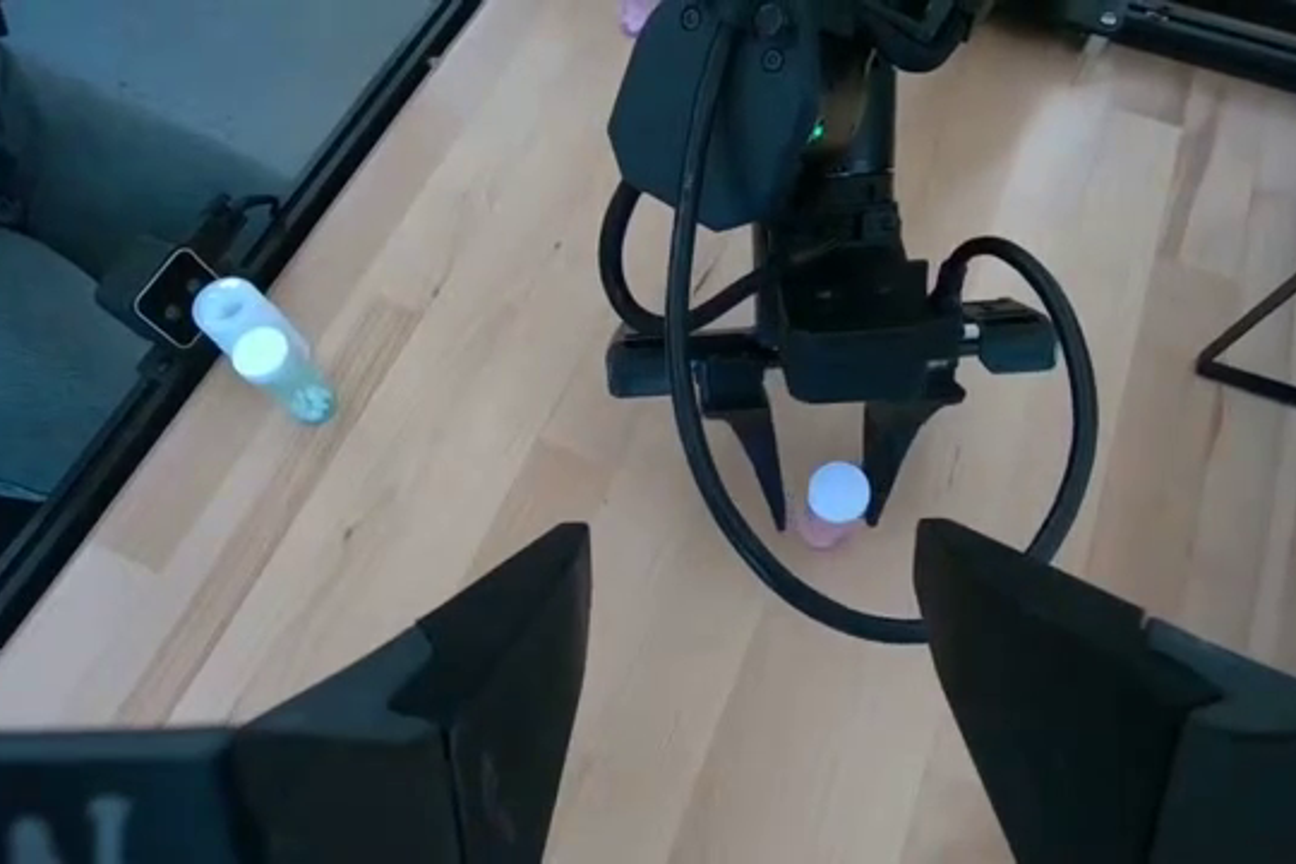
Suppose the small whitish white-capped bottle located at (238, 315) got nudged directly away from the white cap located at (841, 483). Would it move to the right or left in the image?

left

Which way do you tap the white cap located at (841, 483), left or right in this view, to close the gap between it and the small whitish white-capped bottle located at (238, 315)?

left

